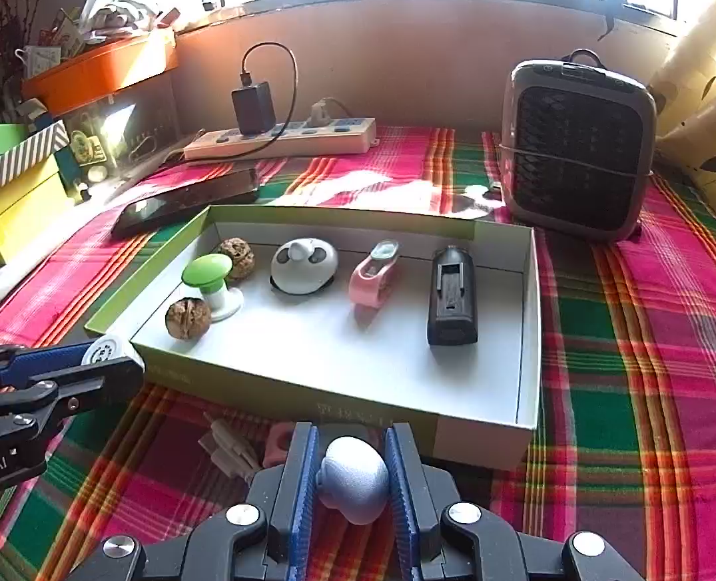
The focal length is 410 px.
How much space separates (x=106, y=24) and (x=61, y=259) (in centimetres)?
36.5

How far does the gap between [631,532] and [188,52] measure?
2.670ft

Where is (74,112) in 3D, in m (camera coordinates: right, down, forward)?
(-0.465, -0.312, 0.517)

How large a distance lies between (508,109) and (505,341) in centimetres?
17.8

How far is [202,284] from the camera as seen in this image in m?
0.232

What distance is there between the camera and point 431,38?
1.622 feet

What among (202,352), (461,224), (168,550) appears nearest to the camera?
(168,550)

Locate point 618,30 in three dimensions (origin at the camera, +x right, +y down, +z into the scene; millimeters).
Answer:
(348, -361, 386)

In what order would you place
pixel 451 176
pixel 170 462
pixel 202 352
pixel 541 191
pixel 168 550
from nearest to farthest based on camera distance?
pixel 168 550
pixel 170 462
pixel 202 352
pixel 541 191
pixel 451 176

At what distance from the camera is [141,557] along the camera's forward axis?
59 millimetres

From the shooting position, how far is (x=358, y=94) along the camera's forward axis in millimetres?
577

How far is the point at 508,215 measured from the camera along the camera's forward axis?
0.324 m

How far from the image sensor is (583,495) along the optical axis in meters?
0.142

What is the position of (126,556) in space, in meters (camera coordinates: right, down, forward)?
(-0.044, 0.049, 0.056)

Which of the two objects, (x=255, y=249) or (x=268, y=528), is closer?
(x=268, y=528)

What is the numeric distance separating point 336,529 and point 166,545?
0.096 metres

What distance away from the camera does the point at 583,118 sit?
23.8cm

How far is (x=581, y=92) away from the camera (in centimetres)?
22.9

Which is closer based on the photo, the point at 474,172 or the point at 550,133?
the point at 550,133

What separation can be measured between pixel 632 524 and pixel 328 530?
13.4 cm

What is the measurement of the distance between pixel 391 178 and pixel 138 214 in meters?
0.264

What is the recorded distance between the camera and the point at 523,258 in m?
0.253
